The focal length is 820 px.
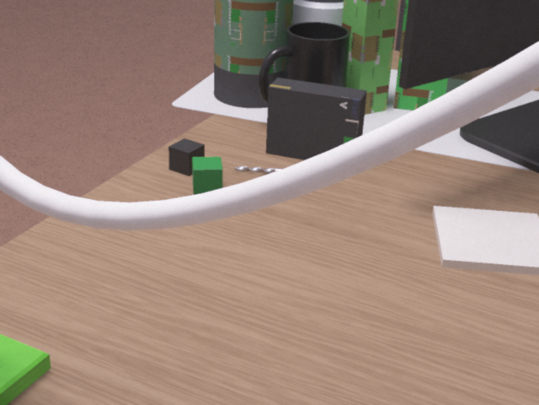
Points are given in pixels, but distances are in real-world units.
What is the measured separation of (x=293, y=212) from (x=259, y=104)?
24.3 cm

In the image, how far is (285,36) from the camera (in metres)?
0.91

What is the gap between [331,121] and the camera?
2.571ft

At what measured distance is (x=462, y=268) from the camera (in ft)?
2.11

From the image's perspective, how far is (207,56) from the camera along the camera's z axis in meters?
3.54

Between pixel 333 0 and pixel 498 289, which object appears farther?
pixel 333 0

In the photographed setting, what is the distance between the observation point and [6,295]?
0.59m

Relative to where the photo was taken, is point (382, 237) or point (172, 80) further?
point (172, 80)

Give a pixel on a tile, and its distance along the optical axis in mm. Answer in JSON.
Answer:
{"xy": [488, 240], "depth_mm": 672}

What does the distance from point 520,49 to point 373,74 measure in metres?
0.20

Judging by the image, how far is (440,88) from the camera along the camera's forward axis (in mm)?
921

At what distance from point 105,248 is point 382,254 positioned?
8.69 inches

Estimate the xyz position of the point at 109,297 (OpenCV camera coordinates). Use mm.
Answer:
(-115, 68, 592)

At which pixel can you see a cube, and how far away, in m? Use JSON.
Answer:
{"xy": [184, 155], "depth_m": 0.763}

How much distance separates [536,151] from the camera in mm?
826

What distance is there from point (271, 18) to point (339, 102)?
16.5 cm

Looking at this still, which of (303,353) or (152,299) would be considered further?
(152,299)

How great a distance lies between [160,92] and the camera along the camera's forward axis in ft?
10.27

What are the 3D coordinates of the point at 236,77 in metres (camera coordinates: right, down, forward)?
(-0.037, -0.139, 0.913)
